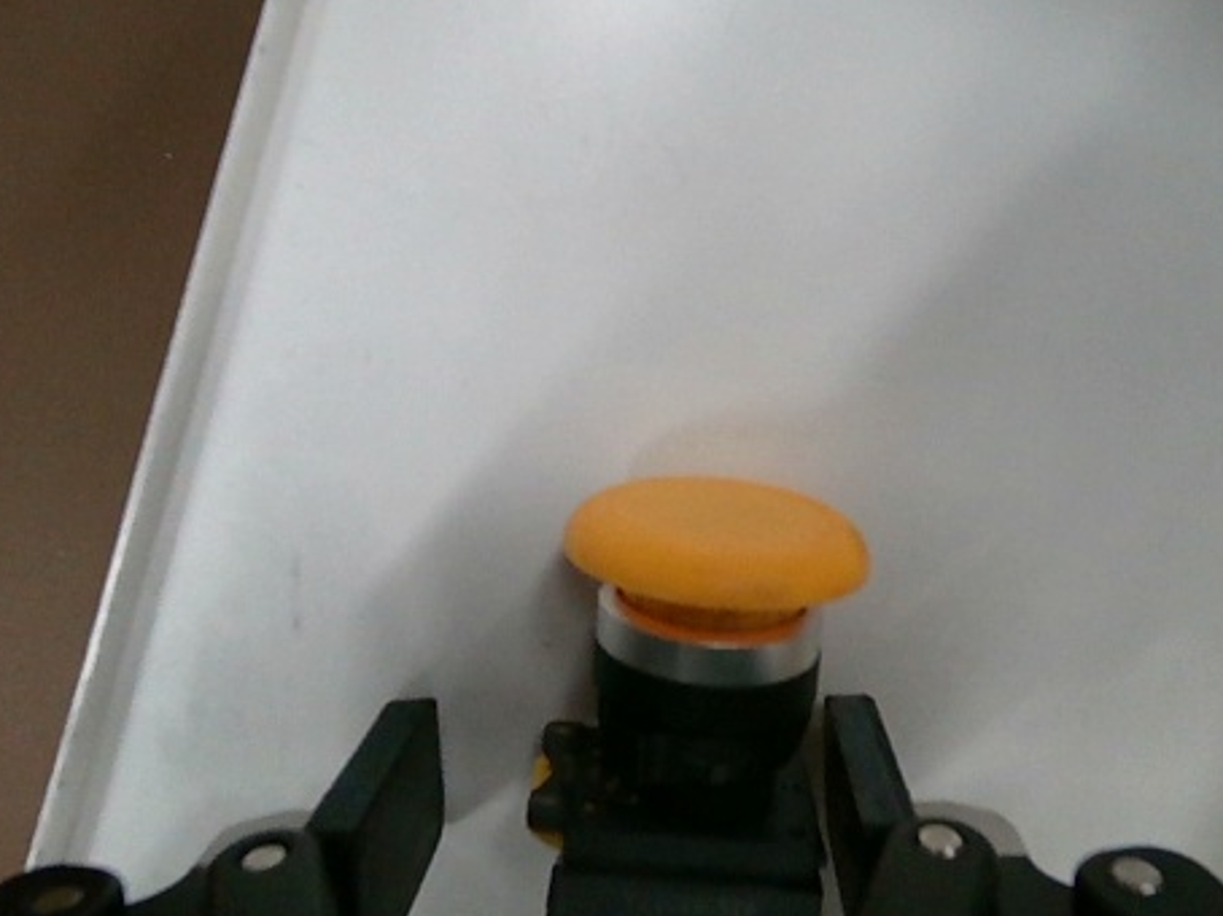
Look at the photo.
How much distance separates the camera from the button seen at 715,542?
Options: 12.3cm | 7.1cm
12.3cm
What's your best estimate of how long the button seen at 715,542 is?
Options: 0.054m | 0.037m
0.037m
